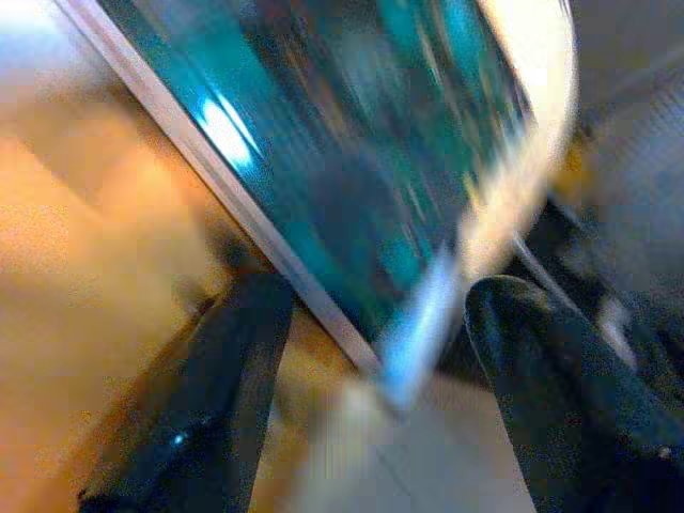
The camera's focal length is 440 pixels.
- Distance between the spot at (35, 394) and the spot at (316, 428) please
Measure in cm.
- About 5.4 cm.
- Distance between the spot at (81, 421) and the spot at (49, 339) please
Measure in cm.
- About 1.5 cm.
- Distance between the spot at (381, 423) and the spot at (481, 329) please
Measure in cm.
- About 3.8 cm.
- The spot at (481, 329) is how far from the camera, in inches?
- About 3.6 in.
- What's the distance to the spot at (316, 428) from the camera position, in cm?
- About 9.7 cm.
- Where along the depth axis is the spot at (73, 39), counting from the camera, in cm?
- About 7.5 cm.
